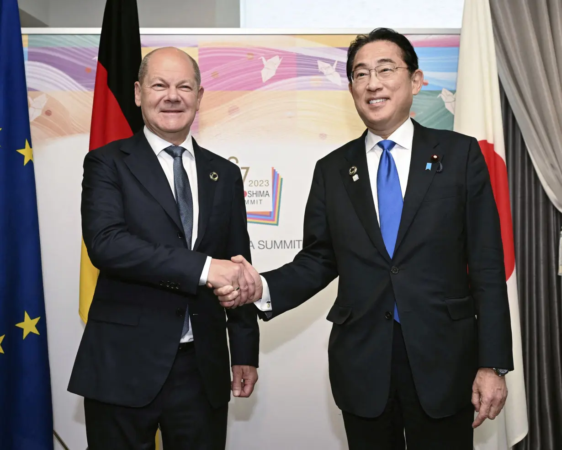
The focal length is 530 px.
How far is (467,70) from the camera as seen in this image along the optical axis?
9.87 feet

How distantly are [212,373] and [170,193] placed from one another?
0.64 m

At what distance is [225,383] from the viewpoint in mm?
1898

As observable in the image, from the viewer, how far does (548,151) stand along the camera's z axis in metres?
3.12

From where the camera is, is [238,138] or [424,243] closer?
[424,243]

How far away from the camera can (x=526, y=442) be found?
3.13m

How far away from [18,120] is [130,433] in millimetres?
1778

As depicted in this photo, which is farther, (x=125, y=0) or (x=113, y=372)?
(x=125, y=0)

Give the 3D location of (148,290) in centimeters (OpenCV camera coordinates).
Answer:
(-45, 22, 182)

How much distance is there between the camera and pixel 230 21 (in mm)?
4727

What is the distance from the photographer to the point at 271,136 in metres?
3.22

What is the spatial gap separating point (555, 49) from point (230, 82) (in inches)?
75.9

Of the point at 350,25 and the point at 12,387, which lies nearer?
the point at 12,387

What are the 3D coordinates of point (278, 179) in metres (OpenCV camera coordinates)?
(-0.01, -0.27, 3.22)

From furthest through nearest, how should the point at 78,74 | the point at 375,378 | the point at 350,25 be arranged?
1. the point at 350,25
2. the point at 78,74
3. the point at 375,378

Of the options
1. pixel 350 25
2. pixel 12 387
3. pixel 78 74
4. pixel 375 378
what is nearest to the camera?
pixel 375 378

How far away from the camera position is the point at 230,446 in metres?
3.16

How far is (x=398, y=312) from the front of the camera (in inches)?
67.9

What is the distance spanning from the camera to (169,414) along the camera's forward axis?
178cm

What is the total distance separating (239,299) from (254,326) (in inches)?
6.8

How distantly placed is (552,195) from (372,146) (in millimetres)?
1739

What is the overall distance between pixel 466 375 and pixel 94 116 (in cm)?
222

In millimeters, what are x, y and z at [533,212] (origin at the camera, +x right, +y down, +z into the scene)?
(1533, -73, 3213)
